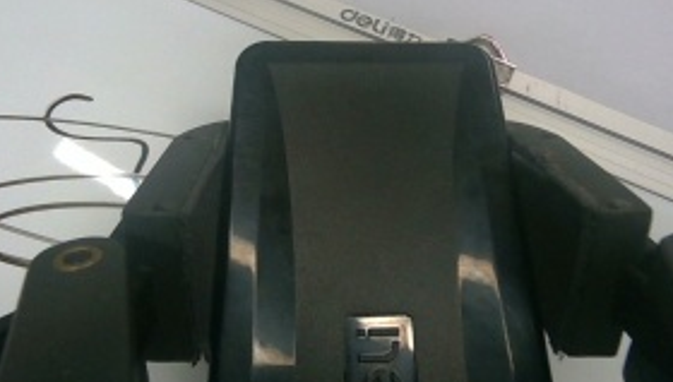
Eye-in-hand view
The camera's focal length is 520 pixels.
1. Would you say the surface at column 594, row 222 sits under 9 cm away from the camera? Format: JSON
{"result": true}
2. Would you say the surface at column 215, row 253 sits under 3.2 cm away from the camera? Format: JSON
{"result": false}
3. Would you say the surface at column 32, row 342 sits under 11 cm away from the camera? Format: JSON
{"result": true}
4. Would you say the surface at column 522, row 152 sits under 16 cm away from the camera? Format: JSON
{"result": true}
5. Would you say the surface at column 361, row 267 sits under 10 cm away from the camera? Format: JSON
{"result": true}
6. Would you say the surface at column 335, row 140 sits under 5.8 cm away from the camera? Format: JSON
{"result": false}
